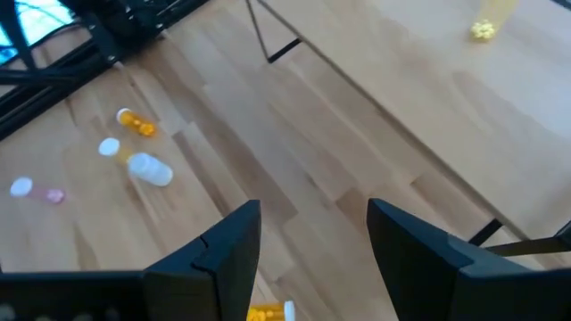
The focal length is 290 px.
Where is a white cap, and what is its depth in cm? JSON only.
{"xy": [20, 188], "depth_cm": 41.0}
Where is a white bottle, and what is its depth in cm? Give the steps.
Location: (147, 168)
Edge pixels: (129, 158), (171, 179)
Span in pixels = sqrt((171 - 129)^2 + (179 - 158)^2) = 47 px
Actual span: about 6.7 cm
Distance from the camera = focal length * actual span / span in pixels = 290 * 6.7 / 47 = 41.3 cm
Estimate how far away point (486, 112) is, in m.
0.248
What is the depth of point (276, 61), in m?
0.496
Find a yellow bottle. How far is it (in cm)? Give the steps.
Location: (129, 119)
Edge pixels: (117, 112), (155, 133)
Span in pixels = sqrt((155 - 117)^2 + (133 - 112)^2) = 43 px
Actual span: about 6.9 cm
Distance from the camera = focal length * actual span / span in pixels = 290 * 6.9 / 43 = 46.5 cm
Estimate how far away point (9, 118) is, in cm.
52.4
